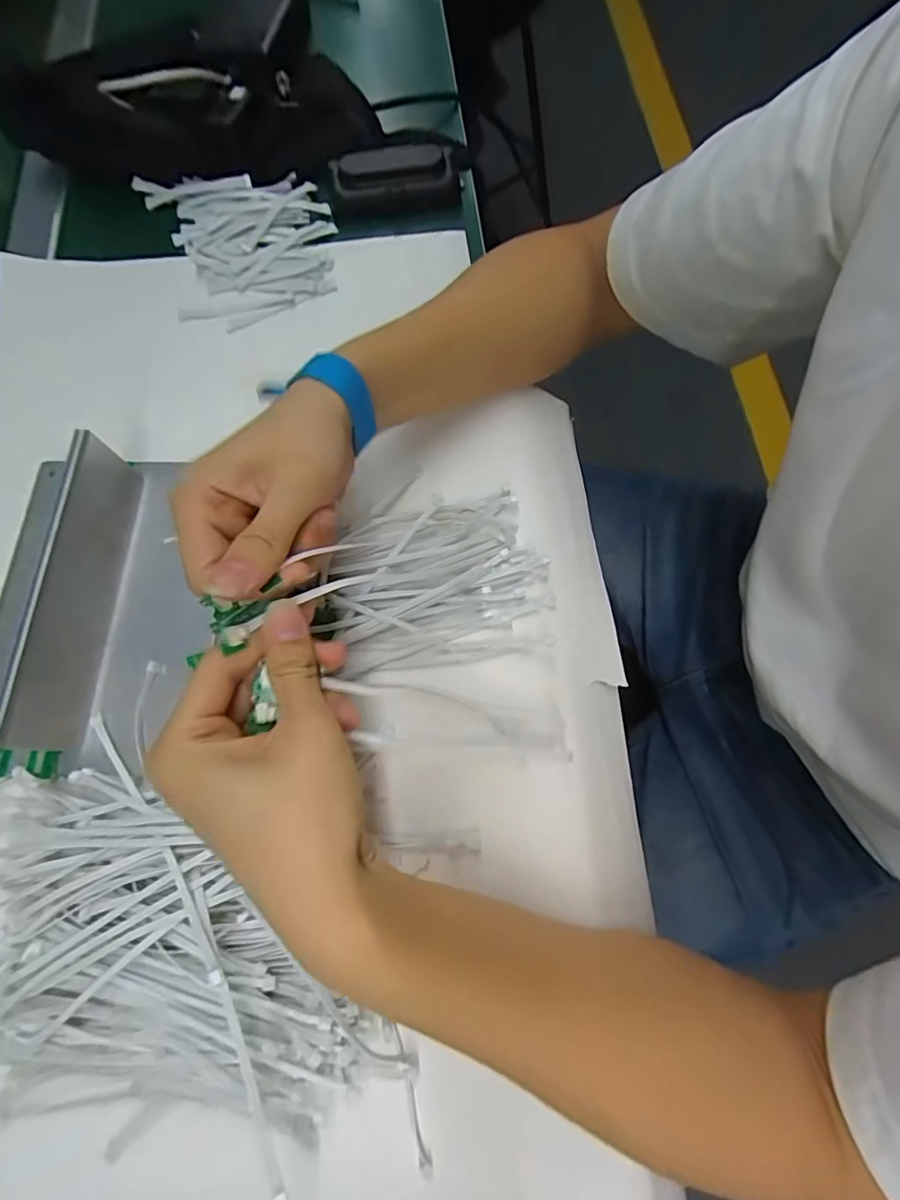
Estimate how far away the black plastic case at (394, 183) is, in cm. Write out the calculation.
Edge pixels: (328, 187), (458, 170)
Real size ~ 10.8 cm
Size in pixels = sqrt((458 - 328)**2 + (187 - 170)**2) = 131 px
Focal length ~ 510 px
Depth = focal length * real size / size in pixels = 510 * 10.8 / 131 = 42.0 cm
